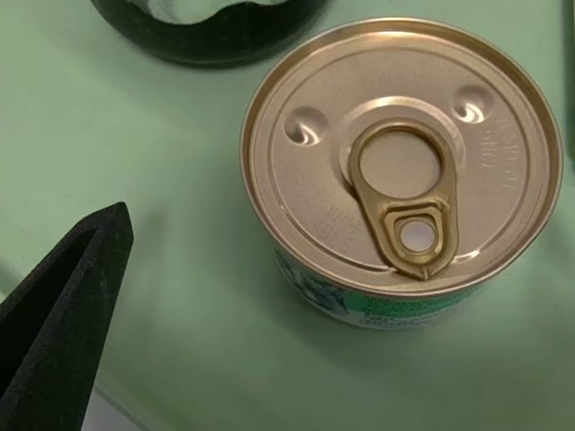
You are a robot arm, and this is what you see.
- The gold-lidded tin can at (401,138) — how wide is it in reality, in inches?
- about 2.6in
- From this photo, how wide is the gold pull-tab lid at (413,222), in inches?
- about 0.8in
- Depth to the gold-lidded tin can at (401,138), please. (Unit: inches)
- about 5.0in
